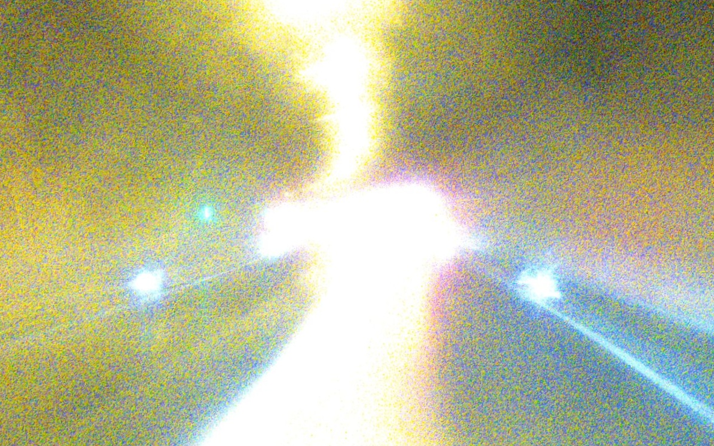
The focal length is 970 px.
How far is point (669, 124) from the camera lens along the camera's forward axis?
14745mm

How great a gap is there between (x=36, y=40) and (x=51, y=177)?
2.93 meters

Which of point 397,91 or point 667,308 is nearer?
point 667,308

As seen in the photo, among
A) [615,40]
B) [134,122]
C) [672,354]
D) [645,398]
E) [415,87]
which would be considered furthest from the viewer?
[415,87]

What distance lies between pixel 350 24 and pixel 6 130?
6531mm

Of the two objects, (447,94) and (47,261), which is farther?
(447,94)

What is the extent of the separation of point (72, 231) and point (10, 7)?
209 inches

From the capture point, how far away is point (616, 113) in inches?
689

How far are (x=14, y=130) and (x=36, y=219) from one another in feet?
5.40

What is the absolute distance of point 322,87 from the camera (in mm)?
28845

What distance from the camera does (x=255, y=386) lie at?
27.3 feet

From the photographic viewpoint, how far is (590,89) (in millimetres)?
19701

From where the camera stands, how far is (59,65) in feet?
56.2

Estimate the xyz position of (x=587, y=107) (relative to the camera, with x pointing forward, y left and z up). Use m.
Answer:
(20.30, -4.90, 2.34)

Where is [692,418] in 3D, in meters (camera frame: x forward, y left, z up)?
(7.64, -2.70, -1.51)

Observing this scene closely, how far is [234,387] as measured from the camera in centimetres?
822

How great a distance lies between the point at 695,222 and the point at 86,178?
1198cm

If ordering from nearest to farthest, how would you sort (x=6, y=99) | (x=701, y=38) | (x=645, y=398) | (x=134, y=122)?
(x=645, y=398) < (x=701, y=38) < (x=6, y=99) < (x=134, y=122)

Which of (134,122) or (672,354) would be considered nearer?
(672,354)

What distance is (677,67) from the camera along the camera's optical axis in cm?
1336

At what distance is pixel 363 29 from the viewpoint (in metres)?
18.8

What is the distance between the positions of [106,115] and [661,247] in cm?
1135

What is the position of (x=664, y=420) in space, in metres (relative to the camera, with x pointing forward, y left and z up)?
(7.72, -2.50, -1.53)
